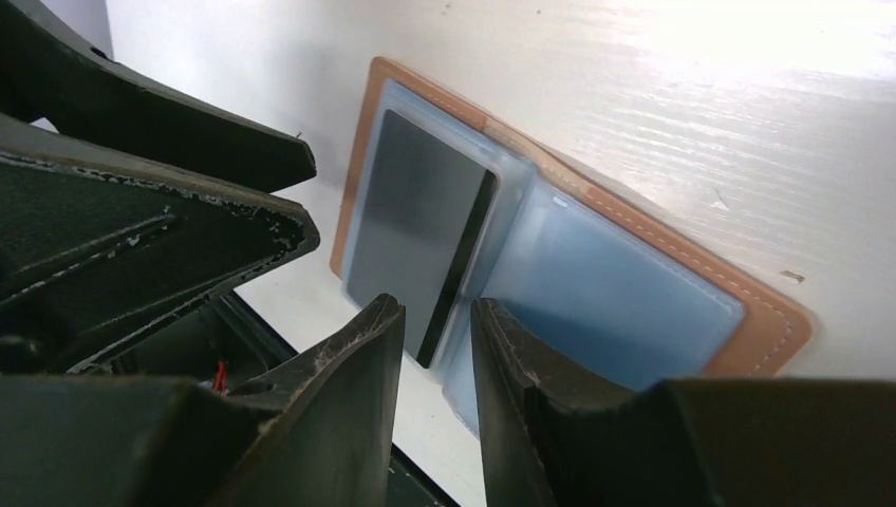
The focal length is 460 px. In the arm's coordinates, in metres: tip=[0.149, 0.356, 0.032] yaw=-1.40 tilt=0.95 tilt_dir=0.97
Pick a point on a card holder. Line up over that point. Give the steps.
Card holder: at (477, 221)
Going straight down, the gripper lands at: (462, 298)
Offset right in the picture: about 0.006 m
Offset up in the picture: about 0.027 m
Picture right, in the arm's axes = (cos(yaw), sin(yaw)) = (cos(-1.40), sin(-1.40)) = (0.170, -0.985)
Picture up, in the arm's axes = (-sin(yaw), cos(yaw)) = (0.985, 0.170)
Move = offset right * picture right + offset up * picture up = 0.006 * (0.170, -0.985) + 0.027 * (0.985, 0.170) = (0.028, -0.001) m
New position = tip + move = (0.149, 0.356) + (0.028, -0.001) = (0.177, 0.355) m
Length of the move = sqrt(0.028^2 + (-0.001)^2) = 0.028 m
Lined up to begin with (within 0.02 m)? 0.028 >= 0.02, so no
